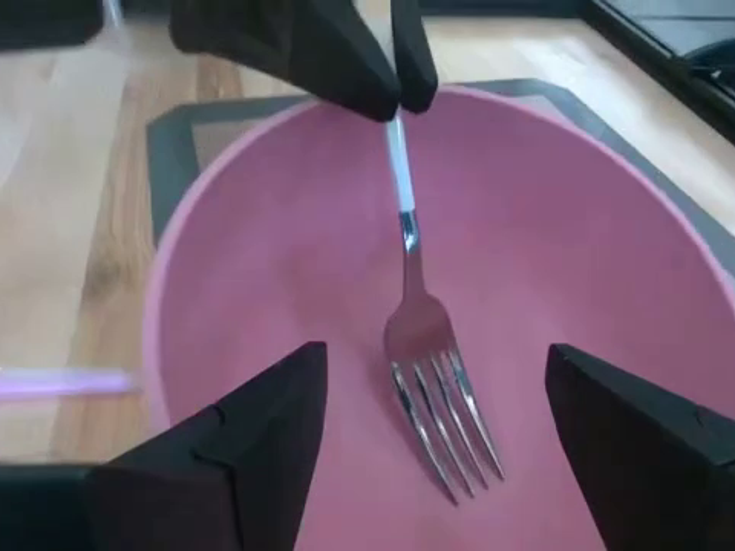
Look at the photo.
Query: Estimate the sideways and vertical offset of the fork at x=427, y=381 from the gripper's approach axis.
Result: Right by 0.2 cm, down by 4.1 cm
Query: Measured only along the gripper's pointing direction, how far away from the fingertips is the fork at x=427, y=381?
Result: 5.7 cm
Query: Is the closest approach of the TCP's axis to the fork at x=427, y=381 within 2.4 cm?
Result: No
